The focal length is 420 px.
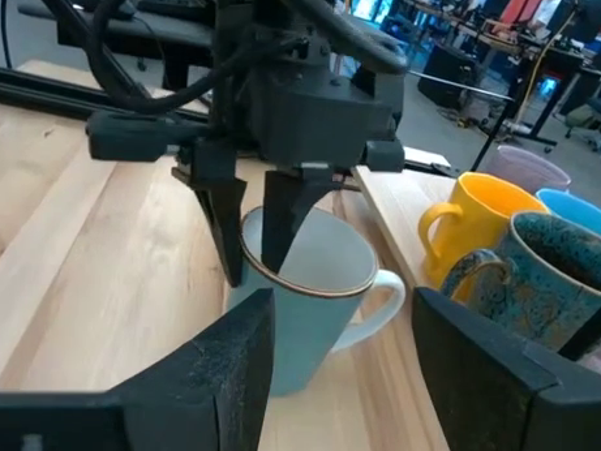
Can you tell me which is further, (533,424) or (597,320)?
(597,320)

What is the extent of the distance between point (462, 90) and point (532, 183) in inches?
175.01

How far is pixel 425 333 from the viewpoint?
9.4 cm

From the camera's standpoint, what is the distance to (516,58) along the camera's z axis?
389.2cm

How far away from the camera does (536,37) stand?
363.4 cm

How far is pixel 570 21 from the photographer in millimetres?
3449

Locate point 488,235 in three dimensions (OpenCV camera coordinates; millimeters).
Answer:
(159, 8, 353)

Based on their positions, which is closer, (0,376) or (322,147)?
(322,147)

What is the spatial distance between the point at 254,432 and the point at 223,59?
0.194 metres

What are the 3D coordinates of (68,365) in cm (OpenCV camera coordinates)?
(-16.0, 9.6, 29.0)

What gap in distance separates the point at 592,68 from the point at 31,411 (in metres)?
5.208

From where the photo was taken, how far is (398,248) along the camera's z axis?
452 millimetres

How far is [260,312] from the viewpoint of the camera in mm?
88

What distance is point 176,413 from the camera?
0.149 ft

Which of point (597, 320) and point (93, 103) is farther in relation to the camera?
point (93, 103)

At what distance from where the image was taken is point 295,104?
17.7 cm

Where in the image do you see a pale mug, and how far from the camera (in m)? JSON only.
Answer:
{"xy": [314, 329], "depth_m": 0.263}

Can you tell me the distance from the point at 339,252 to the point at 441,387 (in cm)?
22.5
